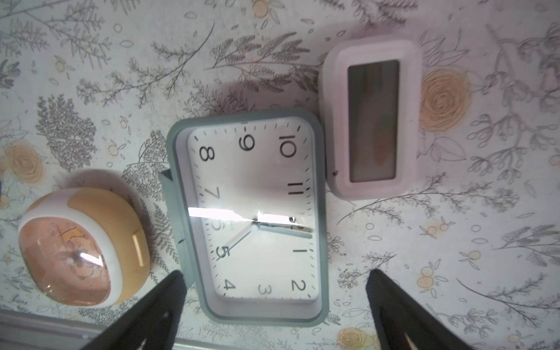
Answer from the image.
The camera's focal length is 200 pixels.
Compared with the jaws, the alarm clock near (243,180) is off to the left.
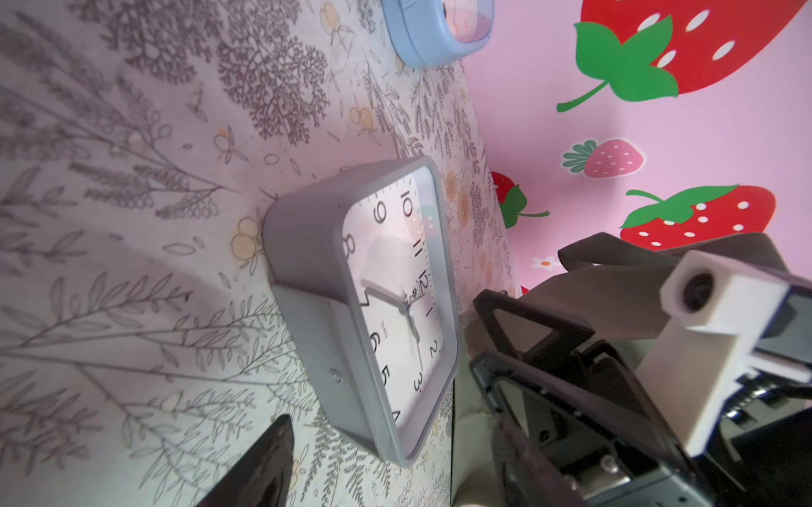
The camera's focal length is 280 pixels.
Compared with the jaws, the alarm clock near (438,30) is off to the right.
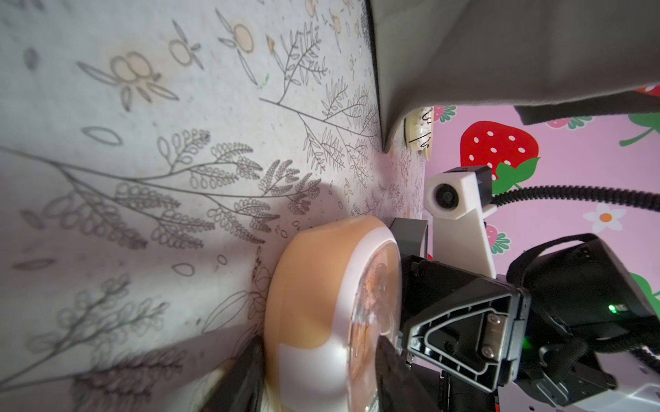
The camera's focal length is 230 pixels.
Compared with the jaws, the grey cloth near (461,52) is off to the right.
